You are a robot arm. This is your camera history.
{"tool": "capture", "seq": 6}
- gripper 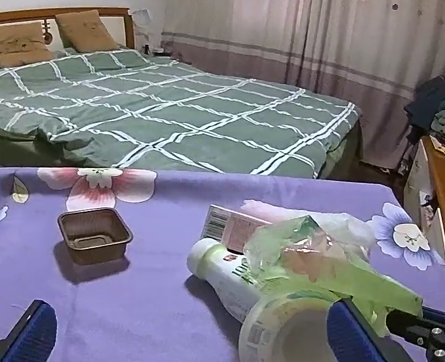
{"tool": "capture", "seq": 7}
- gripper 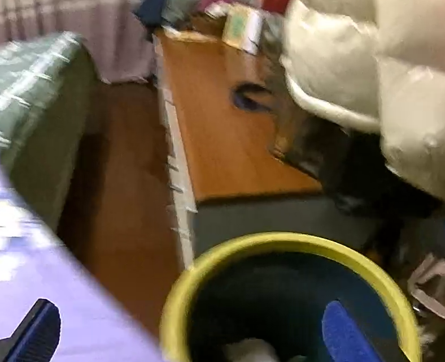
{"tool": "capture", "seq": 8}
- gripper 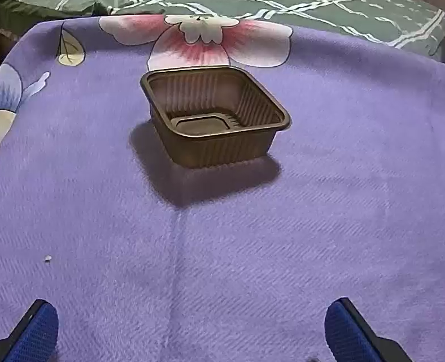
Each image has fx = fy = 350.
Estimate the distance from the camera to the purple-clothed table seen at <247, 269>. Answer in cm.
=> Maybe 14.5 centimetres.
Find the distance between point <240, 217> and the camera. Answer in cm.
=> It's about 16.5 centimetres away.
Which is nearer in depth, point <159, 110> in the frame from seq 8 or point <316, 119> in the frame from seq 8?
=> Going with point <159, 110> in the frame from seq 8.
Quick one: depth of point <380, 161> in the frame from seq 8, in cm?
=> Maybe 21.0 centimetres.
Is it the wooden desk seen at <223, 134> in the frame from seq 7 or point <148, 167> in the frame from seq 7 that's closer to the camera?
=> Should be the wooden desk seen at <223, 134> in the frame from seq 7.
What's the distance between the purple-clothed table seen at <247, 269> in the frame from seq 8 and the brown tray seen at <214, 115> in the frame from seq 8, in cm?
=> I'd say 11.1 centimetres.
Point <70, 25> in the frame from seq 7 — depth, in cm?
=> Depth: 239.5 centimetres.
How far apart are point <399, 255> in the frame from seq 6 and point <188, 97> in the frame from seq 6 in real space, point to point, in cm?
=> 151.9 centimetres or so.
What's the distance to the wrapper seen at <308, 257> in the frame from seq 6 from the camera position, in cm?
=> Maybe 21.1 centimetres.
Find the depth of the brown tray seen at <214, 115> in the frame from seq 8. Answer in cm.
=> Estimated at 22.1 centimetres.
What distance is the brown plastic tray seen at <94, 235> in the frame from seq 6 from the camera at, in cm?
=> Its depth is about 37.5 centimetres.
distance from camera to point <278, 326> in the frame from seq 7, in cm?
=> 41.1 centimetres from the camera.
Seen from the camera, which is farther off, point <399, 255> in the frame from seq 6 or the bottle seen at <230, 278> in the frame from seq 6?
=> It would be point <399, 255> in the frame from seq 6.
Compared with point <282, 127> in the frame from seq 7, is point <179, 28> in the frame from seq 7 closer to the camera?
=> no
